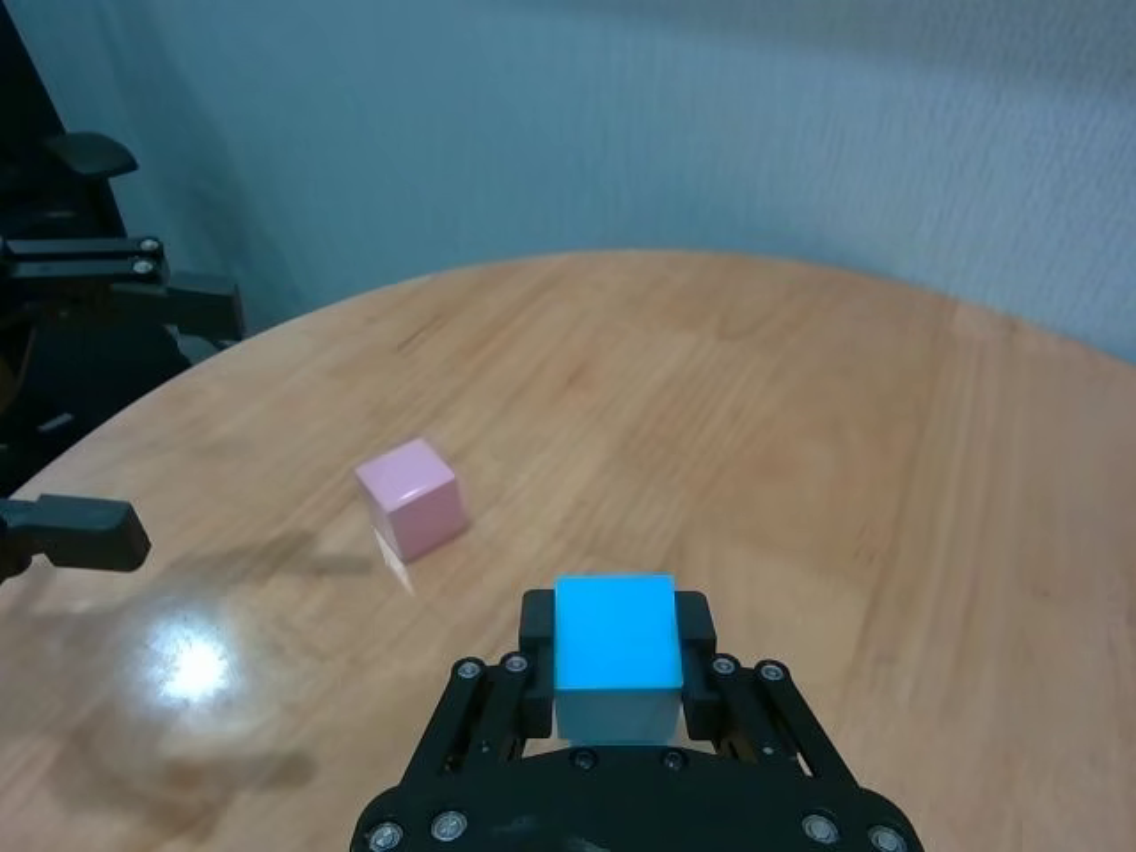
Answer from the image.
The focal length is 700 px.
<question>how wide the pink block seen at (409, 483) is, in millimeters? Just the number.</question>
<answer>35</answer>
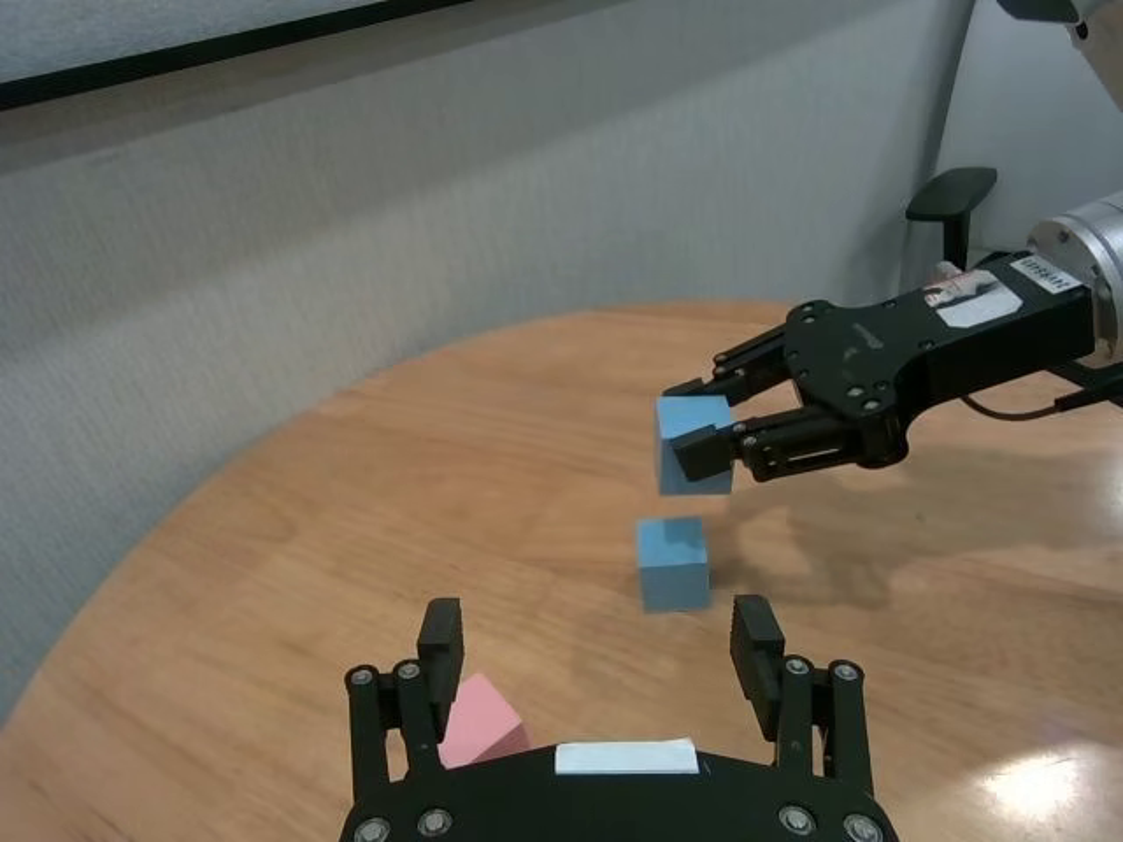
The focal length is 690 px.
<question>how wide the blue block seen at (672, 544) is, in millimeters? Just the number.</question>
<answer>29</answer>
